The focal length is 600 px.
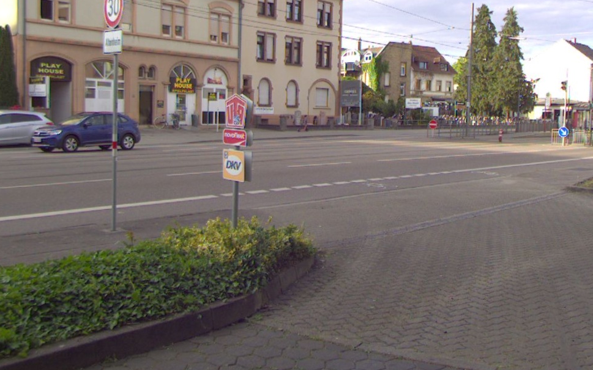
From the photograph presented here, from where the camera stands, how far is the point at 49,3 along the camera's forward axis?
111 feet

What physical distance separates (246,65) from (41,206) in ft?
118

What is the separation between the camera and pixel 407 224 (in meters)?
9.38

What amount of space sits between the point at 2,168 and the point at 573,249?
1326 cm

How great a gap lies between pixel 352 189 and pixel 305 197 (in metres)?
1.84

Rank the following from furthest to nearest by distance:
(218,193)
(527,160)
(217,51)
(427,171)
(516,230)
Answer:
(217,51) > (527,160) > (427,171) > (218,193) > (516,230)

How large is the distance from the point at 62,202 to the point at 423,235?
6.43 metres

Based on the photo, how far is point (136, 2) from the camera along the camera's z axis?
37.6 metres

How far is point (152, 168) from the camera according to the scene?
1610 centimetres

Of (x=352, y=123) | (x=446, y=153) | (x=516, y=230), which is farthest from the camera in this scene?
(x=352, y=123)

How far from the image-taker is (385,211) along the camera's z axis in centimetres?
1066

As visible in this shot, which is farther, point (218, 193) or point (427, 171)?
point (427, 171)

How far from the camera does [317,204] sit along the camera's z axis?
37.7 ft

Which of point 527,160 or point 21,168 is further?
point 527,160

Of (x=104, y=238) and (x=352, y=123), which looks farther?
(x=352, y=123)

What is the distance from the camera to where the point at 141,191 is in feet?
41.1

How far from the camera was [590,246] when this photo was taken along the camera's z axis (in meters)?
7.51

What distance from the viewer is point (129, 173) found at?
1494cm

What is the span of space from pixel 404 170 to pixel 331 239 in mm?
9686

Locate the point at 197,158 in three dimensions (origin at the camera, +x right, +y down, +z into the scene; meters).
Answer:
(-3.10, -0.81, 19.12)

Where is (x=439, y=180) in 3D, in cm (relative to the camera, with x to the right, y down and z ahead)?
(367, -11, 1537)

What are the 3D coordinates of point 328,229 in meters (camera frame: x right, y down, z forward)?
(0.49, 0.63, 9.10)

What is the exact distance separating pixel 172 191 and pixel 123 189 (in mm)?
1005
